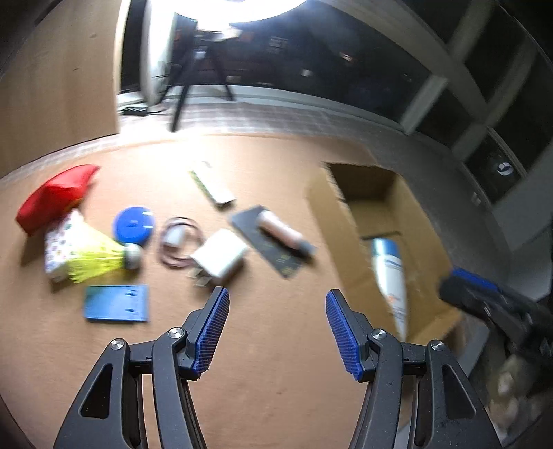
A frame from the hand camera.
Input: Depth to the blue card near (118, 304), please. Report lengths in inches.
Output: Its depth is about 6.3 in.
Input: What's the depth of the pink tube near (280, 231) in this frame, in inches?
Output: The camera is 9.7 in from the pink tube near (280, 231).
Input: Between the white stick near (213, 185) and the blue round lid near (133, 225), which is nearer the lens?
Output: That's the blue round lid.
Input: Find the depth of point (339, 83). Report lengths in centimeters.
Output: I'd say 50.7 cm.
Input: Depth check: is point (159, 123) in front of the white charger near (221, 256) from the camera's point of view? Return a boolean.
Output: False
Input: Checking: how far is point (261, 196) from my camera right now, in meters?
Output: Point (261, 196) sits about 0.288 m away.
